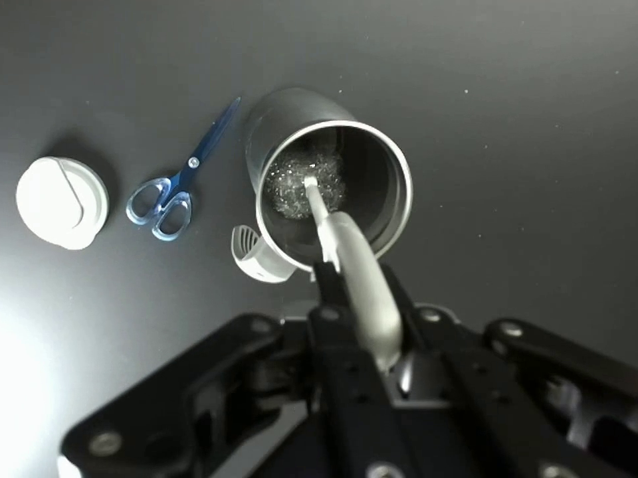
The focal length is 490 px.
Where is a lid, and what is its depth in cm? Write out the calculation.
Pixel: (60, 193)
Opposite edges: (38, 236), (85, 165)
Apparent size = sqrt((85 - 38)^2 + (236 - 165)^2) = 85 px
True size: about 8.7 cm
Distance from the camera = focal length * true size / apparent size = 490 * 8.7 / 85 = 50.2 cm
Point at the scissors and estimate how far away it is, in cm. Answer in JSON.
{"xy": [173, 194], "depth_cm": 48.9}
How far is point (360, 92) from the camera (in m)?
0.466
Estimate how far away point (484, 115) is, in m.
0.479
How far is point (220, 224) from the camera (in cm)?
50.8
